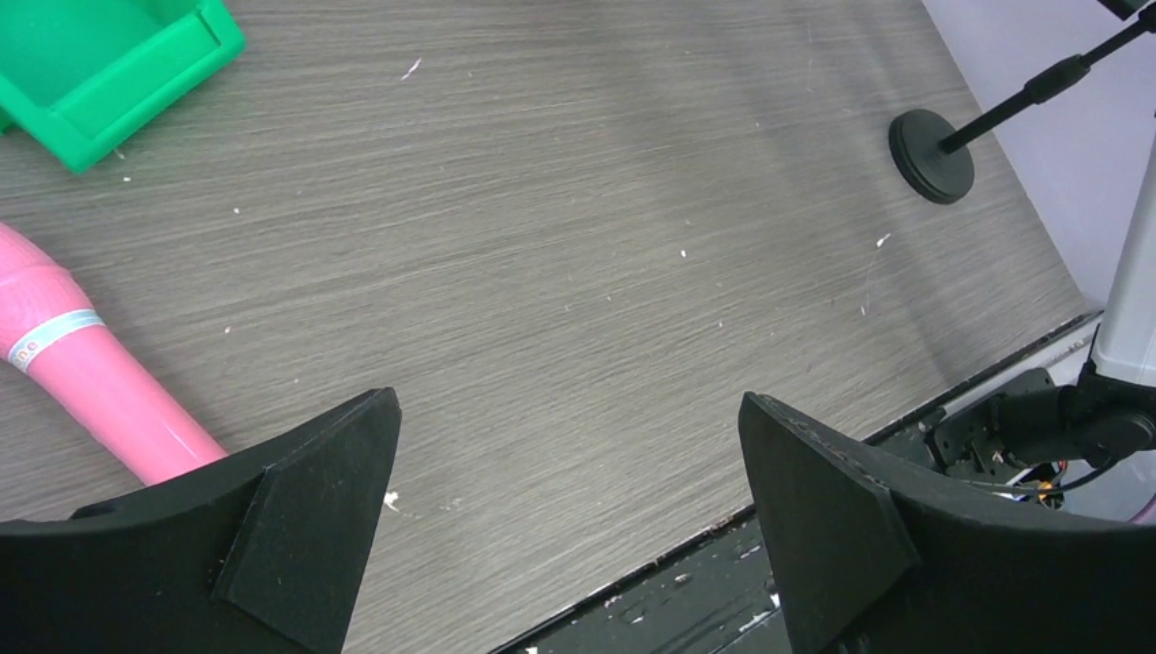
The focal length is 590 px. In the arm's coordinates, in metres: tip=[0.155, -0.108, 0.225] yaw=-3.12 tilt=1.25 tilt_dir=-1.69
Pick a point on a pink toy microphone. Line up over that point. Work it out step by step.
Pink toy microphone: at (66, 350)
Going straight down, the gripper lands at: (428, 479)
Gap right in the image ≈ -0.169 m
Gap up in the image ≈ 0.046 m
Image right, in the arm's axes = (cos(yaw), sin(yaw)) = (cos(-3.12), sin(-3.12)) = (-1.000, -0.022)
Image up, in the arm's axes = (-sin(yaw), cos(yaw)) = (0.022, -1.000)
Move = gap right × image right + gap up × image up = -0.169 × (-1.000, -0.022) + 0.046 × (0.022, -1.000) = (0.170, -0.042) m
Target = tip + move = (0.155, -0.108) + (0.170, -0.042) = (0.325, -0.150) m
Distance to move = √(0.170² + (-0.042)²) = 0.175 m
Lined up before moving (within 0.02 m)? 0.175 ≥ 0.02, so no
